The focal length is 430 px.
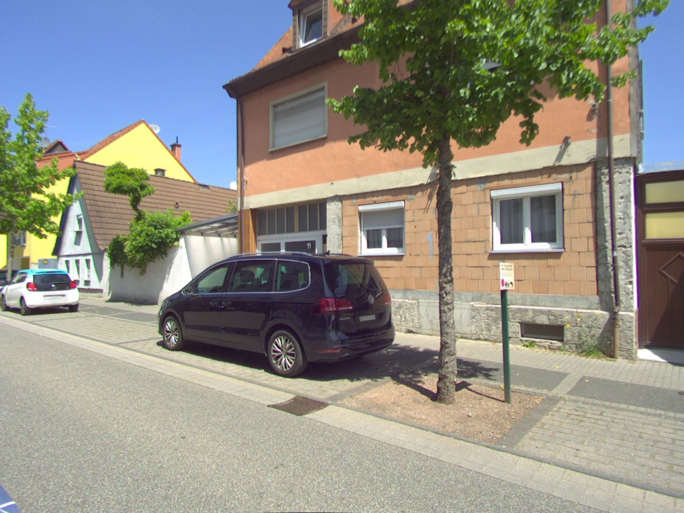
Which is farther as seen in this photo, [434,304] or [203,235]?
[203,235]

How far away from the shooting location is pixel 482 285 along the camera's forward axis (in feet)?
28.5

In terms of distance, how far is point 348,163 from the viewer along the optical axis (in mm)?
10651

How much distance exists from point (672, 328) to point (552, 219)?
2.63 metres

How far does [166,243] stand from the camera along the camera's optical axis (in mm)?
15308

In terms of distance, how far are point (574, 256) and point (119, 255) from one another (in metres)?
16.2

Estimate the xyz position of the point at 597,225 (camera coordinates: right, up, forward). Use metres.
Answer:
(4.35, 0.51, 7.65)

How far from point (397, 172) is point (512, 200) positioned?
250cm

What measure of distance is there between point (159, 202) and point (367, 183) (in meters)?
17.4

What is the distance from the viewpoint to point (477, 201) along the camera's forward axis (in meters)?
8.83

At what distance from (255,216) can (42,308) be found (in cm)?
750

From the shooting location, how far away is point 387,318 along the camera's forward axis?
641 centimetres

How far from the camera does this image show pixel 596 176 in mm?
7686

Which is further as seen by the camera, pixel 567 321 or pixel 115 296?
pixel 115 296

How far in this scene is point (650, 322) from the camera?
800 cm

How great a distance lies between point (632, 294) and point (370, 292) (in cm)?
449

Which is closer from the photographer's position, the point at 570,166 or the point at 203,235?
the point at 570,166

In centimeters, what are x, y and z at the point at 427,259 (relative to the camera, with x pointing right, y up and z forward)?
(184, -6, 945)

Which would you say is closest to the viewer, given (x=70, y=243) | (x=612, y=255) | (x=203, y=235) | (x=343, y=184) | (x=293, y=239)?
(x=612, y=255)

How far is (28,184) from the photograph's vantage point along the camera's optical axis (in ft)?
52.9

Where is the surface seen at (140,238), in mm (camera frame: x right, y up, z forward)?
(-7347, 633, 15064)

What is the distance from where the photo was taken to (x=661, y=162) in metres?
7.88

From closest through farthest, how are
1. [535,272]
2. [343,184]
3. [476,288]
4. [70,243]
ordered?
[535,272] < [476,288] < [343,184] < [70,243]
